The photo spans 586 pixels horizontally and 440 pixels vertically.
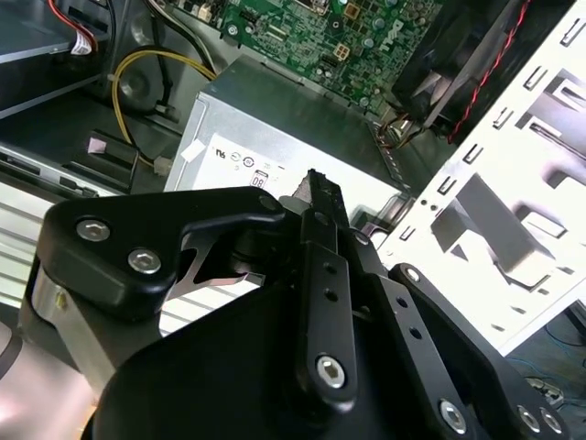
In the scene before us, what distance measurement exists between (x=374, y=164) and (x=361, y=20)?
5.50 inches

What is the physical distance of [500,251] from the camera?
0.949ft

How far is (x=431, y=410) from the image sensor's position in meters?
0.065

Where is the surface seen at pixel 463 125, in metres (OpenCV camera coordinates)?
(0.095, -0.051, 0.199)

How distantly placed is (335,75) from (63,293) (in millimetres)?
299

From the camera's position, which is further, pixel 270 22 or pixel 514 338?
pixel 514 338

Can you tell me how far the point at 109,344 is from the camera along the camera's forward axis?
0.219ft

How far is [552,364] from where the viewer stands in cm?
175.9

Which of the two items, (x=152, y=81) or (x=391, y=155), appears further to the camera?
(x=152, y=81)

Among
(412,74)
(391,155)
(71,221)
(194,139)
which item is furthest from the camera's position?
(391,155)

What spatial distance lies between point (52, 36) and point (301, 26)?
18.8cm

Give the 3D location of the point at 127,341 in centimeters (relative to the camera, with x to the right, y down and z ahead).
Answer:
(-3.1, 2.4, 6.9)

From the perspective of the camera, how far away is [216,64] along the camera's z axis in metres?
0.328

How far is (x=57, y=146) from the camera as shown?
240 mm

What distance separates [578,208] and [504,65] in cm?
30.6

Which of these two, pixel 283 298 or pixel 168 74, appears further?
pixel 168 74

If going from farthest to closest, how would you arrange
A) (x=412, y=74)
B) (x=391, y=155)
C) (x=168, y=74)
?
(x=168, y=74) → (x=391, y=155) → (x=412, y=74)

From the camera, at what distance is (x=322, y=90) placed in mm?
337

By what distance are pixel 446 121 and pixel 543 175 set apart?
0.248 metres

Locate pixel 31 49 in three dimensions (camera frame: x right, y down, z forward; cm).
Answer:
(-16.6, -10.6, 22.8)

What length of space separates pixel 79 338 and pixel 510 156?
0.406 meters

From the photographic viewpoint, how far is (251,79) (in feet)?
0.880

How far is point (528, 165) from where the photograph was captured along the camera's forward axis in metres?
0.370
